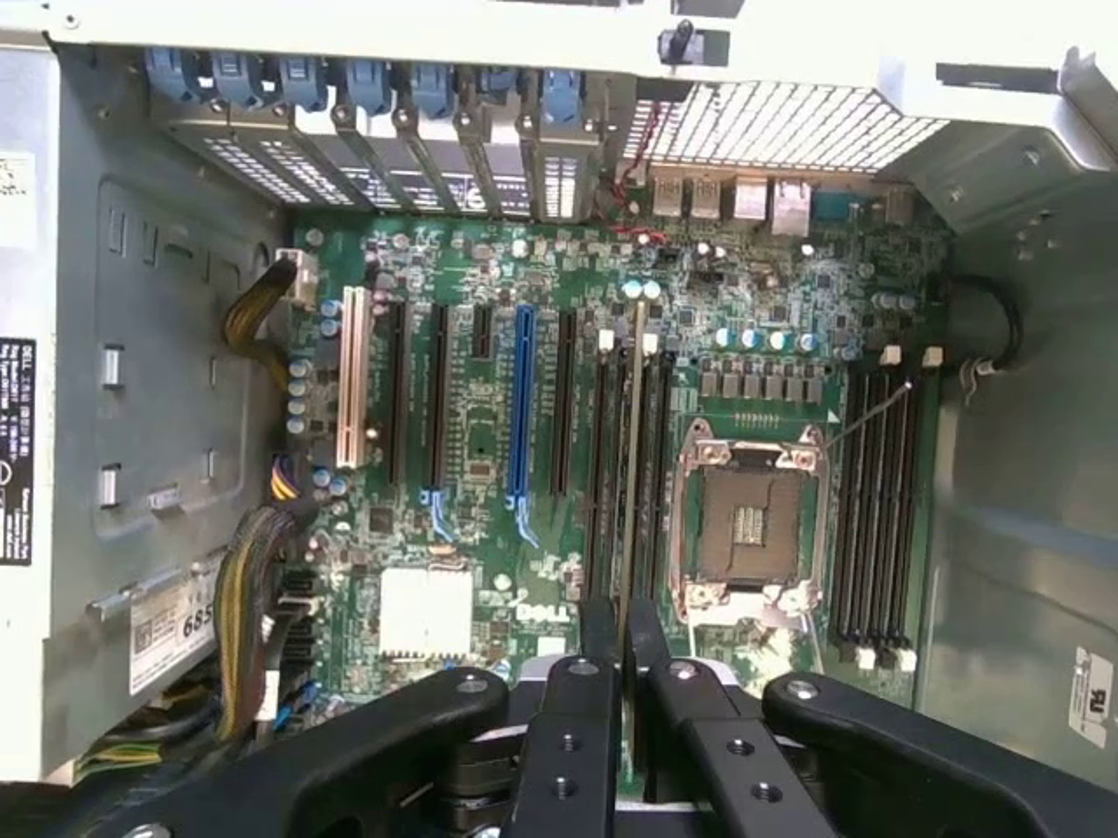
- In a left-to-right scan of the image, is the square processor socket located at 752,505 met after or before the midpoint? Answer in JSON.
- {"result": "after"}
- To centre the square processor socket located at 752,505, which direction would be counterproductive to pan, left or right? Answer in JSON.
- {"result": "left"}
